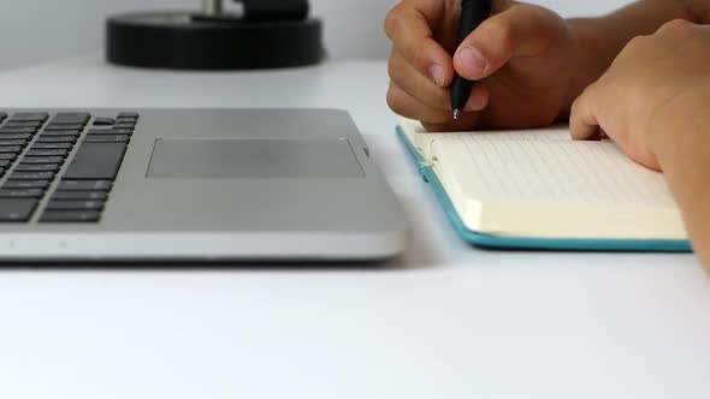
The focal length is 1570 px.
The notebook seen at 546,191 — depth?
The distance from the camera to the notebook seen at 546,191 is 523 mm.
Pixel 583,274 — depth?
The distance from the camera to pixel 583,274 is 498 mm.
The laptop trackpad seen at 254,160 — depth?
The distance from the camera to the laptop trackpad seen at 254,160 is 574 mm.
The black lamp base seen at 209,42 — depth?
The distance from the camera to the black lamp base seen at 209,42 is 1022 mm.
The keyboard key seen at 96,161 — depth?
The distance from the camera to the keyboard key seen at 96,161 is 556 mm.
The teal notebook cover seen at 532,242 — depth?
The distance from the camera to the teal notebook cover seen at 532,242 is 514 mm.
